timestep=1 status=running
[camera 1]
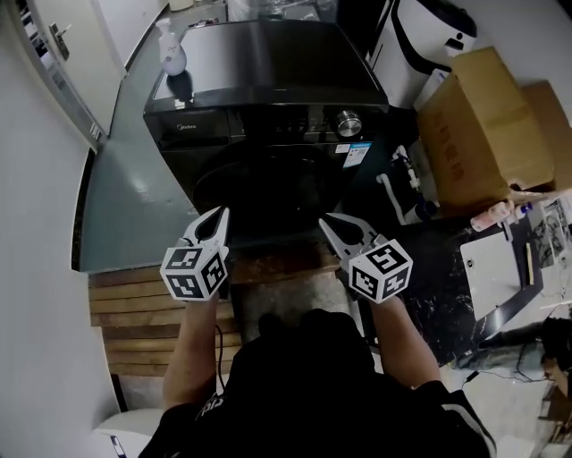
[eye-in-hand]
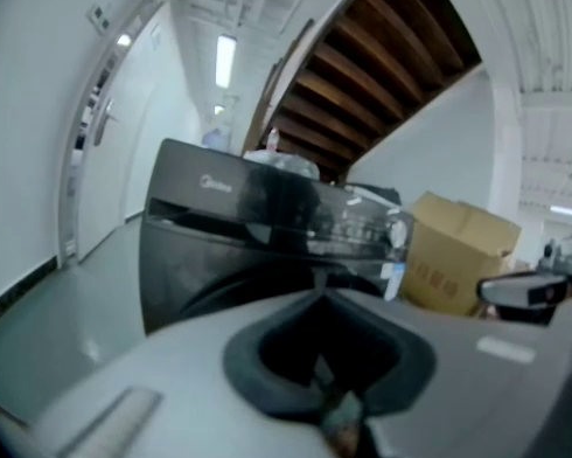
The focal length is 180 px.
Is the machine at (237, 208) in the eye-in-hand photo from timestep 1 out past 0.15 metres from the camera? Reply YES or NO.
YES.

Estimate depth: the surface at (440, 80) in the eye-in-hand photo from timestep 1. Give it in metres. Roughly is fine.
0.9 metres.

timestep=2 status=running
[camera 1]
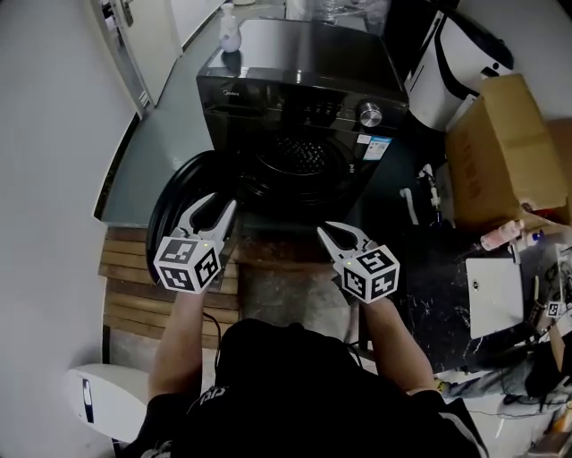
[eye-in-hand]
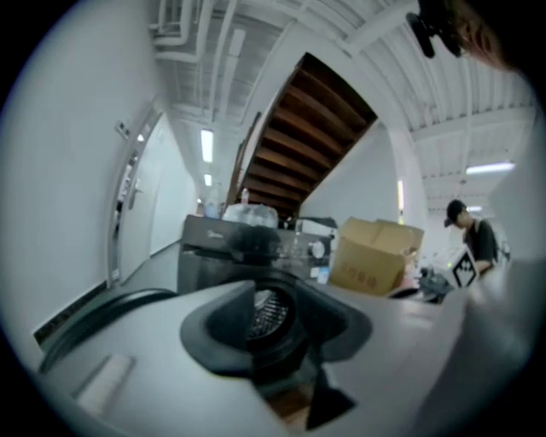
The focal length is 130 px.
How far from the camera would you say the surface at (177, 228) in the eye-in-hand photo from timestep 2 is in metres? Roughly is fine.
2.9 metres.

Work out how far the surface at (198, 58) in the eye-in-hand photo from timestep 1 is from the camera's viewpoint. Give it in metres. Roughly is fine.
1.8 metres.

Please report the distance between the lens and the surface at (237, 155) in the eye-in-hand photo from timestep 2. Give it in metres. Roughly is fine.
2.1 metres.

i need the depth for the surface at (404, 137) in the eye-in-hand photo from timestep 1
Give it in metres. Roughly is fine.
1.4 metres.

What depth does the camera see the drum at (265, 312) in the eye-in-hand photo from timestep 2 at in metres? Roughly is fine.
0.5 metres.

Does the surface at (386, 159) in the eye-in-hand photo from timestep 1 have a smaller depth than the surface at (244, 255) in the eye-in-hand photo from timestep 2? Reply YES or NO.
NO.

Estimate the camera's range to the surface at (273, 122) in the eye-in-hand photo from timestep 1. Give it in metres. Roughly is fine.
1.6 metres.

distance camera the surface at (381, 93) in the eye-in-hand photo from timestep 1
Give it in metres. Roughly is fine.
1.2 metres.

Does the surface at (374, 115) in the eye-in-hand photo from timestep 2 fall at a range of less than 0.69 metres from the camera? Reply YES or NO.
NO.

